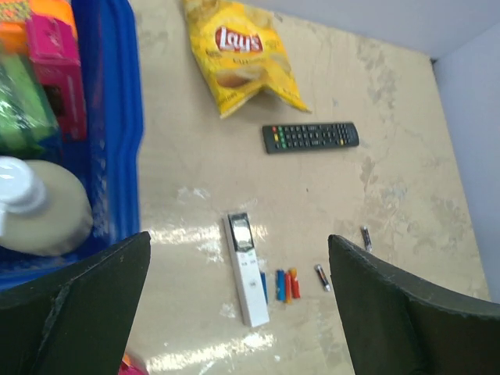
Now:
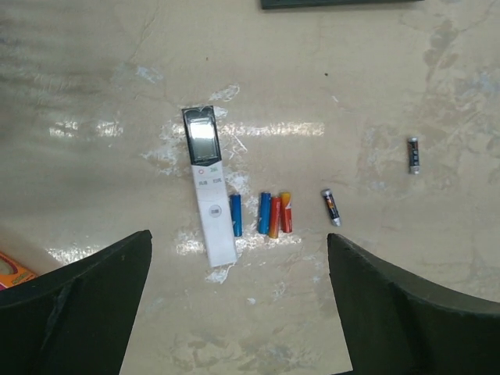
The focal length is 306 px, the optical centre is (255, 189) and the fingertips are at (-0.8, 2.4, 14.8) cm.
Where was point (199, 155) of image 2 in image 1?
[240, 244]
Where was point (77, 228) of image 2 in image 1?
[151, 308]
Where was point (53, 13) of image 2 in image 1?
[143, 158]
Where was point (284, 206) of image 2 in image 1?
[293, 279]
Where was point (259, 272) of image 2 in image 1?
[281, 332]
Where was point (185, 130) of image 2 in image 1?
[230, 228]
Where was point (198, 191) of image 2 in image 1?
[241, 270]
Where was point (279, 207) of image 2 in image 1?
[290, 279]
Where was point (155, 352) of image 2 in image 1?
out of view
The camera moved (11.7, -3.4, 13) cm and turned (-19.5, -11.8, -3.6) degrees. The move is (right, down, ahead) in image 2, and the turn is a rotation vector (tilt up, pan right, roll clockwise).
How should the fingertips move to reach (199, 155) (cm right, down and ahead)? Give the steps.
Same point in image 1: (240, 244)
Lens distortion: small
Corrected for the turn = (240, 244) rotated by (19.5, 11.8, 3.6) degrees = (304, 140)
Disparity in x = 304 − 199 = 105 px
Pixels from centre = 304 − 255 = 49 px
Depth = (focal length × move right − pixels from centre × move ahead) ÷ disparity = (306 × 11.7 − 49 × 13) ÷ 105 = (3580.2 − 637) ÷ 105 = 2943.2 ÷ 105 = 28.0 cm
Right of the camera = (x − centre x) × depth ÷ focal length = (199 − 255) × 28.0 ÷ 306 = -5.1 cm
Down from the camera = (y − centre y) × depth ÷ focal length = (155 − 189) × 28.0 ÷ 306 = -3.1 cm
Offset = (right, down, depth) − fingertips = (-5.1, -3.1, 28.0) − (-0.8, 2.4, 14.8) = (-4.3, -5.5, 13.2) cm
Between the fingers? no
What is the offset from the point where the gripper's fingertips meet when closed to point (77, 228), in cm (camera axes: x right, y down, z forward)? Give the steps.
Same point in image 1: (151, 308)
Lens distortion: small
Corrected for the turn = (151, 308) rotated by (19.5, 11.8, 3.6) degrees = (219, 191)
Disparity in x = 219 − 77 = 142 px
Pixels from centre = 219 − 255 = -36 px
Depth = (focal length × move right − pixels from centre × move ahead) ÷ disparity = (306 × 11.7 − (-36) × 13) ÷ 142 = (3580.2 − (-468)) ÷ 142 = 4048.2 ÷ 142 = 28.5 cm
Right of the camera = (x − centre x) × depth ÷ focal length = (77 − 255) × 28.5 ÷ 306 = -16.6 cm
Down from the camera = (y − centre y) × depth ÷ focal length = (228 − 189) × 28.5 ÷ 306 = 3.6 cm
Offset = (right, down, depth) − fingertips = (-16.6, 3.6, 28.5) − (-0.8, 2.4, 14.8) = (-15.8, 1.2, 13.7) cm
Between the fingers? no
